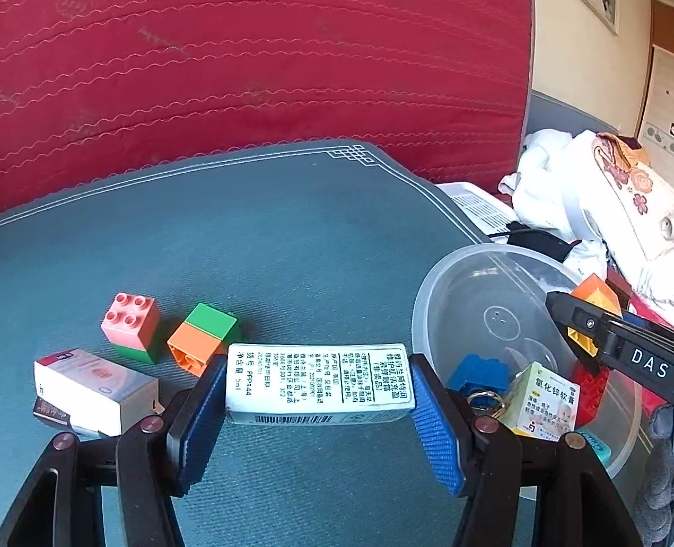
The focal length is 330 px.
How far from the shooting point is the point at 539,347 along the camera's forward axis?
0.771 ft

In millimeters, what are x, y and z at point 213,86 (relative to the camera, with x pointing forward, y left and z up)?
(461, 205, 322)

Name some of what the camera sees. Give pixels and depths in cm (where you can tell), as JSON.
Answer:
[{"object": "clear plastic bowl", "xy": [458, 287]}, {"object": "teal mat", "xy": [215, 239], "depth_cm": 31.2}, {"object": "blue brick", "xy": [478, 372], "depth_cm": 18.6}, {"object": "white-pink box", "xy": [93, 388], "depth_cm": 13.3}]

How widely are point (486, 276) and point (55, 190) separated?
0.650 meters

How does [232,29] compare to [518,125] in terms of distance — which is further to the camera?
[518,125]

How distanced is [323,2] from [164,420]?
0.674 meters

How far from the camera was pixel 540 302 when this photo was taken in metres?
0.277

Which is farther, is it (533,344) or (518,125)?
(518,125)

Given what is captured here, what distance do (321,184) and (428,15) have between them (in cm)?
55.9

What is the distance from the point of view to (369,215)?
371mm

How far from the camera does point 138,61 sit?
1.220 ft

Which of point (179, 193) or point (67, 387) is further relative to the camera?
point (179, 193)

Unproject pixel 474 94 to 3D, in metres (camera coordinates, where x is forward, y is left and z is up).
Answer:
(0.751, -0.391, 0.497)

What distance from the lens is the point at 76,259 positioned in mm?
265

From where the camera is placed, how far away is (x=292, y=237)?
0.326 m

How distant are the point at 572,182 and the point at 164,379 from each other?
0.665m

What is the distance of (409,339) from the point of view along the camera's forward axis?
0.244 m

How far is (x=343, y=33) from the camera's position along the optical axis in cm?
51.2
